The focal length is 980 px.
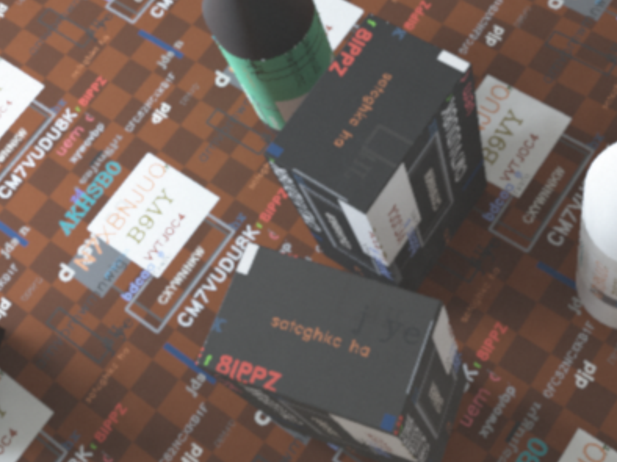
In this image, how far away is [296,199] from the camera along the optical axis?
0.531 m

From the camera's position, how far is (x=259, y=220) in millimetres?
648

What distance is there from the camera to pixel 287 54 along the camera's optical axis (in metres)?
0.564

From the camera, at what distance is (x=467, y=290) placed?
600mm

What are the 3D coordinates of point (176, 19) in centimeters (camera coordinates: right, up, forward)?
(-9.7, 15.5, 72.1)

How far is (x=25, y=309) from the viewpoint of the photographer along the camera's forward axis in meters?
0.662

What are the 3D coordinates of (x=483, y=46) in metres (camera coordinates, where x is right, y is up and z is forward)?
(0.120, 0.127, 0.658)

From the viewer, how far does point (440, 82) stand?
479mm

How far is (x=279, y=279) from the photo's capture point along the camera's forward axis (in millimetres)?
451

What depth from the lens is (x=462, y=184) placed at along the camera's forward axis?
22.52 inches

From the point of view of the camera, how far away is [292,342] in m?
0.439

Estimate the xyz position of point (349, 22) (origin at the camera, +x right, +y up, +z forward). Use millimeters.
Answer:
(29, 148, 688)
